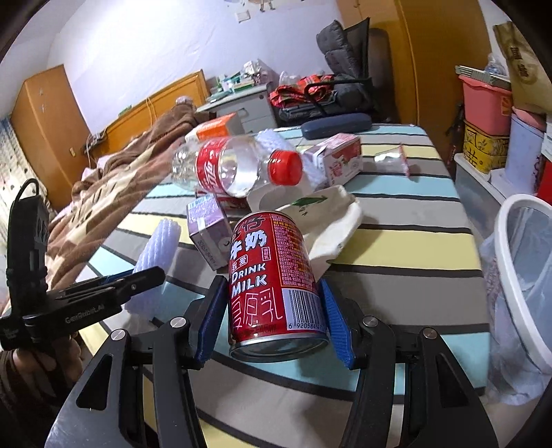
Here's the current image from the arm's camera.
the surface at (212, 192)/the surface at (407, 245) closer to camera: The surface at (407, 245)
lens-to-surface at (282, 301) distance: 8.7 centimeters
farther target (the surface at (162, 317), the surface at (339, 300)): The surface at (162, 317)
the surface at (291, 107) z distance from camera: 78.4 centimeters
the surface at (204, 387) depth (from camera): 12.2 centimeters
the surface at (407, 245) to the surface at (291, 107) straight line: 81.5 centimeters
